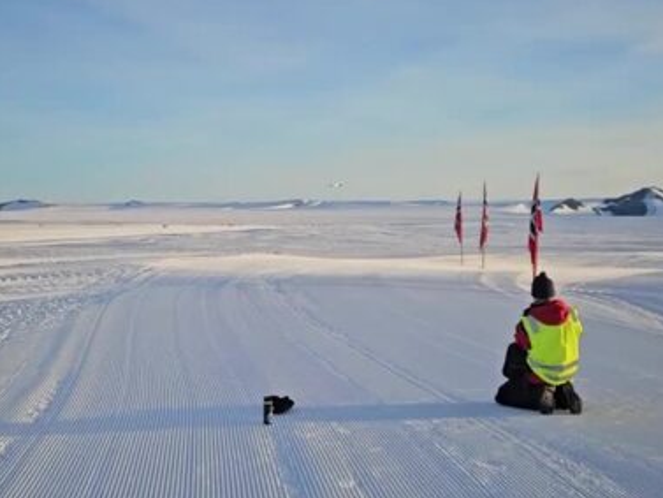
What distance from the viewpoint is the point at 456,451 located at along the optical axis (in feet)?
17.2

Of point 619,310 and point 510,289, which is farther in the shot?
point 510,289

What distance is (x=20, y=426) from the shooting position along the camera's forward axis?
19.2ft

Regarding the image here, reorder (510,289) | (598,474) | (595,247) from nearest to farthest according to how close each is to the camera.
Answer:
(598,474)
(510,289)
(595,247)

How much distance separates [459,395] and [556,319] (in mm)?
1331

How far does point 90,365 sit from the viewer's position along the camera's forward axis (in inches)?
330

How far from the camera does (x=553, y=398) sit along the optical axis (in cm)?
627

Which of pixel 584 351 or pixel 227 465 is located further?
pixel 584 351

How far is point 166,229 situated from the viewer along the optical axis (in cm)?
6375

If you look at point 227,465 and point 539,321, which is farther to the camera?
point 539,321

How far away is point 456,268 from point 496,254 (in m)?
8.25

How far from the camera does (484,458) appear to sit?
5107mm

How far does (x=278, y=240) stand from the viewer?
44.2 metres

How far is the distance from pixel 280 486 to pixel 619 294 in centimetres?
1285

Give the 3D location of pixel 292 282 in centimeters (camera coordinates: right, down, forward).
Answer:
(-98, 83, 1827)

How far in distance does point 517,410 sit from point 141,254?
2598 centimetres

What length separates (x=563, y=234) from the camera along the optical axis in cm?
5201

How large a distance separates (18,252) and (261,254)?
1057cm

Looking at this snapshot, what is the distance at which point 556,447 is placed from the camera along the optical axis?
533 centimetres

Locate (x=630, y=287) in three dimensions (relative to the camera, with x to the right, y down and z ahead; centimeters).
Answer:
(674, 87, 1705)

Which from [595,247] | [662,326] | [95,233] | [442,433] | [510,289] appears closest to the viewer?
[442,433]

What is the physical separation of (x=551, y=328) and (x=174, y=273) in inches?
630

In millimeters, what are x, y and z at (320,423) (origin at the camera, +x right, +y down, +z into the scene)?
(-90, 1400, 5936)
